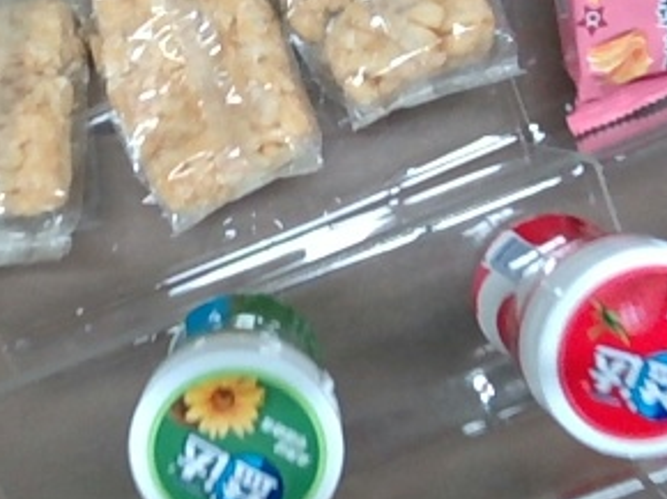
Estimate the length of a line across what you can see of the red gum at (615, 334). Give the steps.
Actual size ≈ 5.6 cm
Opposite edges: (607, 455), (623, 235)
Size in pixels = sqrt((623 - 607)^2 + (455 - 235)^2) = 221 px
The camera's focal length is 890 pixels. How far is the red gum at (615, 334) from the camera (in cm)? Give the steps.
Depth = focal length * actual size / size in pixels = 890 * 5.6 / 221 = 22.6 cm
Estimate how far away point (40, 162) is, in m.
0.33
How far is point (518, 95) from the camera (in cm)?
36.5
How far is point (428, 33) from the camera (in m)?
0.31
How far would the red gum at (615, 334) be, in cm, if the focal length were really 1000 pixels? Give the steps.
Depth = focal length * actual size / size in pixels = 1000 * 5.6 / 221 = 25.3 cm
